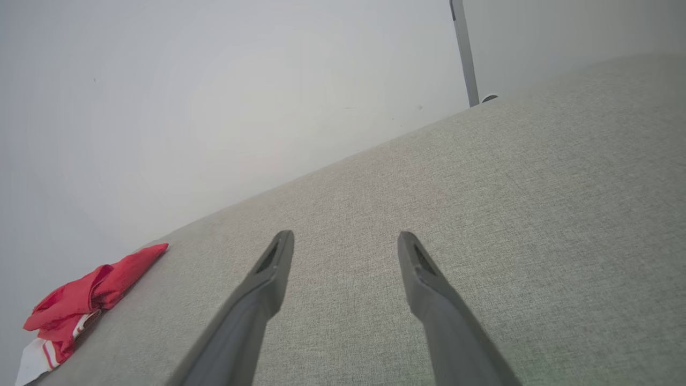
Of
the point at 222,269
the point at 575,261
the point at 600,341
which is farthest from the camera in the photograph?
the point at 222,269

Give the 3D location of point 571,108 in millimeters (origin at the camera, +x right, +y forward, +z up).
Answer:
(245, 277, 113)

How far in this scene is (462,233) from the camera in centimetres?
21.3

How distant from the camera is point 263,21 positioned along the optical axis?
1.738ft

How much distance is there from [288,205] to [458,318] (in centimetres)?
34.2

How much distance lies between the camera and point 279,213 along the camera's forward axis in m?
0.383

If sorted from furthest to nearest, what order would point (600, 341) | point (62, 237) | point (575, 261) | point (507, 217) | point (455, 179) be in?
point (62, 237)
point (455, 179)
point (507, 217)
point (575, 261)
point (600, 341)

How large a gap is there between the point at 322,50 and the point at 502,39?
0.375 metres

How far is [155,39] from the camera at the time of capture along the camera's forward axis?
541 millimetres

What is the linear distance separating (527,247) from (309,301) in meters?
0.174

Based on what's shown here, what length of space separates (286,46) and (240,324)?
0.626 meters

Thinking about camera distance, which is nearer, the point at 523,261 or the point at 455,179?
the point at 523,261

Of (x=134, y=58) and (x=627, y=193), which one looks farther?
(x=134, y=58)

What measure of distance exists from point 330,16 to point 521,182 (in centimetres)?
50.3

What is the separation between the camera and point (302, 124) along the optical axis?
648mm

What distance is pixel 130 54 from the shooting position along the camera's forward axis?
55.4 centimetres

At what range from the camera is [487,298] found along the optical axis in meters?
0.170

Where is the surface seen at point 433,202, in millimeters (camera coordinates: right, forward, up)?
(86, 254, 10)

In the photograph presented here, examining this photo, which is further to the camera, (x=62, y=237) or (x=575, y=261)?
(x=62, y=237)

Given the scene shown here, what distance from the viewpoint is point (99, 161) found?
0.714 metres

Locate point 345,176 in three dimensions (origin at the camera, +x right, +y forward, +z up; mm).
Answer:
(2, 380, 53)

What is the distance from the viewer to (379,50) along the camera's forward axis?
1.799ft

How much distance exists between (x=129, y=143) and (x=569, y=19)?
41.70 inches
